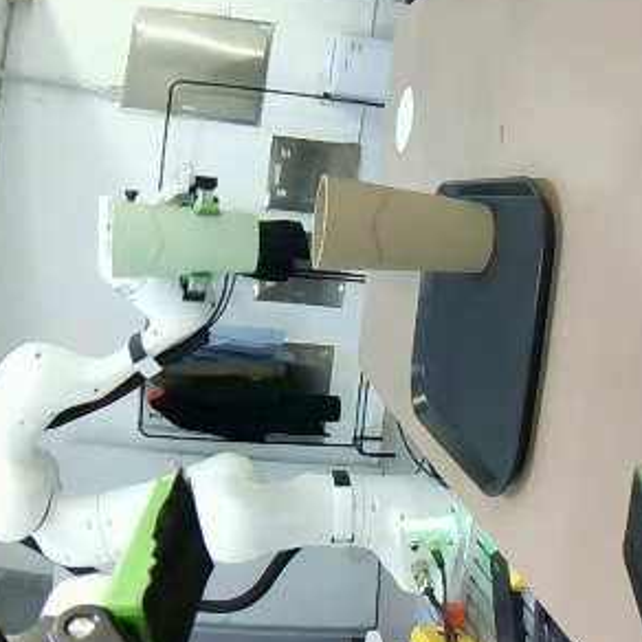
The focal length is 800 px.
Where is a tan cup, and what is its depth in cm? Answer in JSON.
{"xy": [372, 227], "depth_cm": 68.9}
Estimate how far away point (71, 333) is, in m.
4.288
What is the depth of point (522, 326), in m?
0.627
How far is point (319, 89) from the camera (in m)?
4.554
